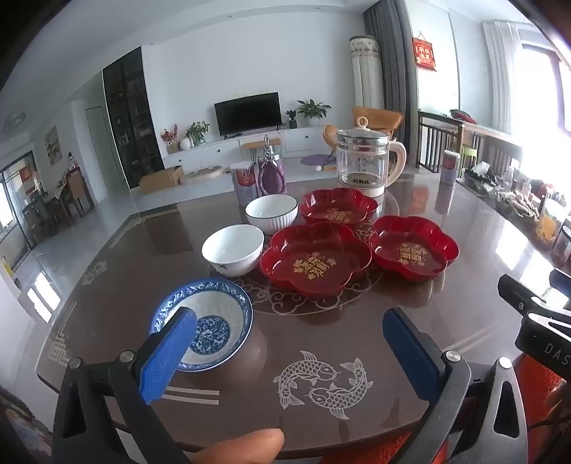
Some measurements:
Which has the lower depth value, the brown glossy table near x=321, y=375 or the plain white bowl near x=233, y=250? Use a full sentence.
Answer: Comparing the brown glossy table near x=321, y=375 and the plain white bowl near x=233, y=250, the smaller distance from the camera belongs to the brown glossy table.
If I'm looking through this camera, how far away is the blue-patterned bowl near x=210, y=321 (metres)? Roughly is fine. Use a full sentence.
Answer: The camera is separated from the blue-patterned bowl near x=210, y=321 by 0.3 meters.
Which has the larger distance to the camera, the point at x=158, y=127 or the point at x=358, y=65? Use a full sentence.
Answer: Of the point at x=158, y=127 and the point at x=358, y=65, the more remote from the camera is the point at x=158, y=127.
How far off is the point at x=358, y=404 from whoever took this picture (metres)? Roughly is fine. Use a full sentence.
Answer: The distance from the camera to the point at x=358, y=404 comes out to 0.2 meters.
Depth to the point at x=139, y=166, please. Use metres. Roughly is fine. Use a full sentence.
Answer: The camera sees the point at x=139, y=166 at a depth of 2.7 meters.
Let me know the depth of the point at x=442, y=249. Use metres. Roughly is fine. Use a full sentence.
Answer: The point at x=442, y=249 sits 0.4 meters from the camera.
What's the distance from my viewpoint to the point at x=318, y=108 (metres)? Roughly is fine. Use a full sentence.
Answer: The point at x=318, y=108 is at a depth of 2.6 meters.
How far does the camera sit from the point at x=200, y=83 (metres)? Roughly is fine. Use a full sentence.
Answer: The depth at the point at x=200, y=83 is 2.2 meters.
